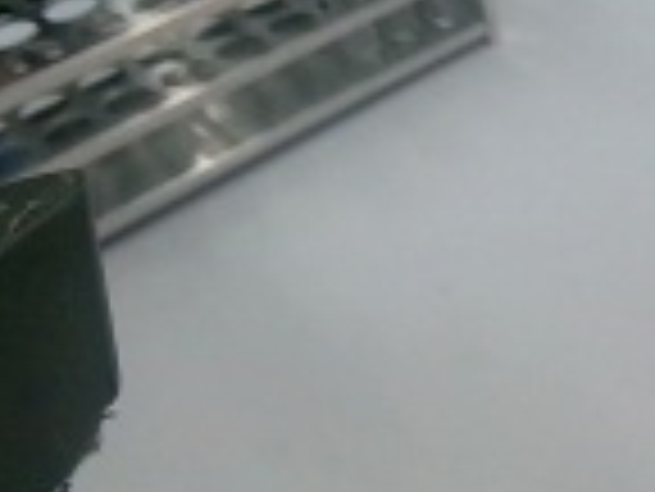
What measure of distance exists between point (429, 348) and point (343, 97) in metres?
0.140

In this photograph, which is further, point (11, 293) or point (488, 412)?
point (488, 412)

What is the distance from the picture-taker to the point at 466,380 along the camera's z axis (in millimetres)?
284

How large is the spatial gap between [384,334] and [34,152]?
0.139m

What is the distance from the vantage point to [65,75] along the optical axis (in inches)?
13.45

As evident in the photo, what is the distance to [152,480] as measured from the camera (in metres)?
0.288

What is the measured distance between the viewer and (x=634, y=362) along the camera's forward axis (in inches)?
10.66

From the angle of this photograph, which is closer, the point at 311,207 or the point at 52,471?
the point at 52,471

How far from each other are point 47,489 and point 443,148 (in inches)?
11.96

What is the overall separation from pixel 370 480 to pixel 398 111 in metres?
0.181

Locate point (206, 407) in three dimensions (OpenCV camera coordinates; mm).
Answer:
(-34, 47, 304)

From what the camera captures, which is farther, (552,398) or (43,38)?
(43,38)

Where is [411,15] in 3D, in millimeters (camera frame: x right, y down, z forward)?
(36, -97, 415)

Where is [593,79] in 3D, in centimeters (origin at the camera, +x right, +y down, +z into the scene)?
(10.7, -6.7, 38.7)

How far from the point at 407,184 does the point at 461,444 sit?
124mm

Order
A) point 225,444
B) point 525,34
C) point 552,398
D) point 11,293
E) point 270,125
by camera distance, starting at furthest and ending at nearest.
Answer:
1. point 525,34
2. point 270,125
3. point 225,444
4. point 552,398
5. point 11,293

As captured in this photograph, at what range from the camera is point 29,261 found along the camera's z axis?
0.271 ft

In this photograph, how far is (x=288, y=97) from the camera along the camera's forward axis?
39.5cm

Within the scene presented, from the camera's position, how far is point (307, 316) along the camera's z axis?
323 millimetres

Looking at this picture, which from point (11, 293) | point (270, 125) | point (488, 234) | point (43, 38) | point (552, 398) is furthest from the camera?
point (270, 125)

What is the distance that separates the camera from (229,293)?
1.122 ft

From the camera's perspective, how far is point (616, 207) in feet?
1.059
